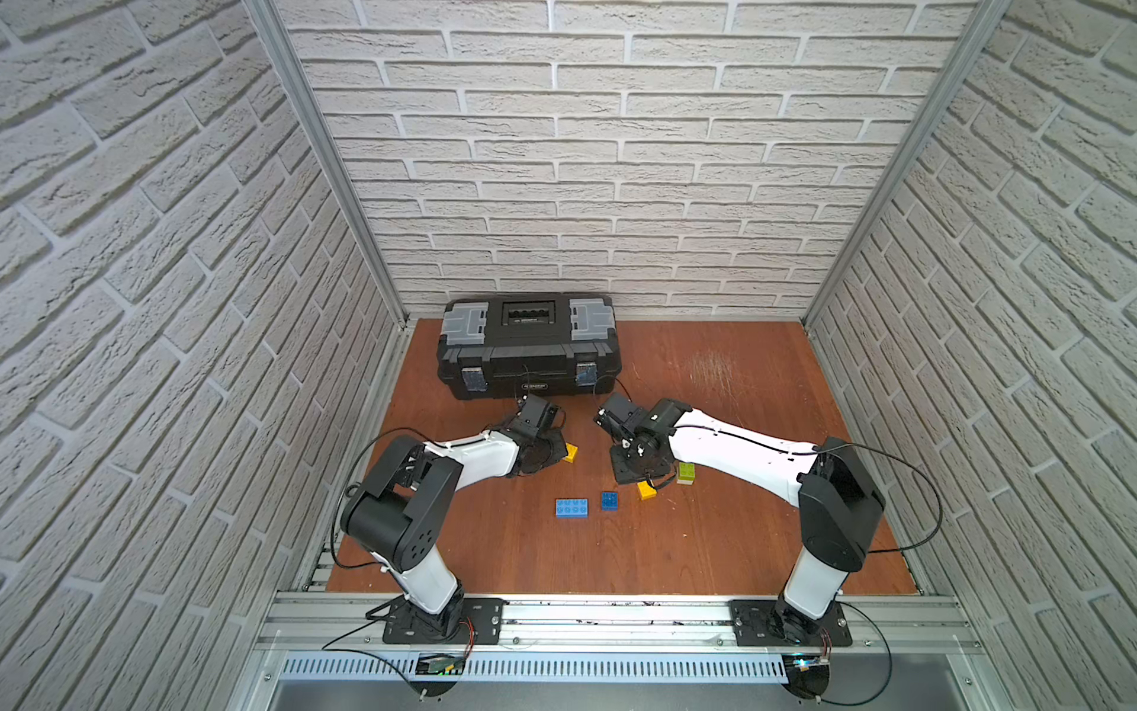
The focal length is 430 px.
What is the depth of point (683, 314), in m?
1.269
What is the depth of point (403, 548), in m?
0.454
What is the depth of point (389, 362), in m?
1.186
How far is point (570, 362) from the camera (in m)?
0.937
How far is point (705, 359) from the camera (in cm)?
114.2
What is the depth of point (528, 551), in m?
0.836
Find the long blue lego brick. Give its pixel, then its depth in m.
(566, 508), 0.872 m
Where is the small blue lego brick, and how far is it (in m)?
(610, 500), 0.877 m
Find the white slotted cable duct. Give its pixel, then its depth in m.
(404, 666), 0.716 m
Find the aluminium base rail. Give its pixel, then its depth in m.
(568, 625), 0.772 m
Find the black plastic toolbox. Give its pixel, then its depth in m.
(490, 346), 0.924 m
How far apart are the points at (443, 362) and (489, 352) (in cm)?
10.2
